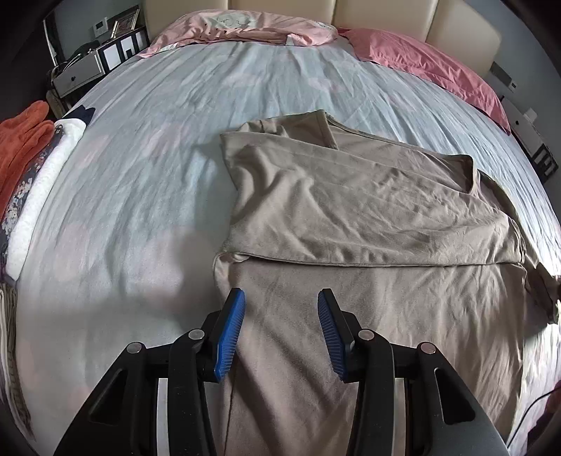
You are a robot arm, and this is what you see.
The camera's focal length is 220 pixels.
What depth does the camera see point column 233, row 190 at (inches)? About 7.6in.
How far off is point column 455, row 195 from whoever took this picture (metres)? About 0.209m.
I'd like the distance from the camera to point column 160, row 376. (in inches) About 2.4in.
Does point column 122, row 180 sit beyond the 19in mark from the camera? Nope.
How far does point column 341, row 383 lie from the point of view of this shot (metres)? About 0.120m.
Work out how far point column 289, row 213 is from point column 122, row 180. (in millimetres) About 197mm.
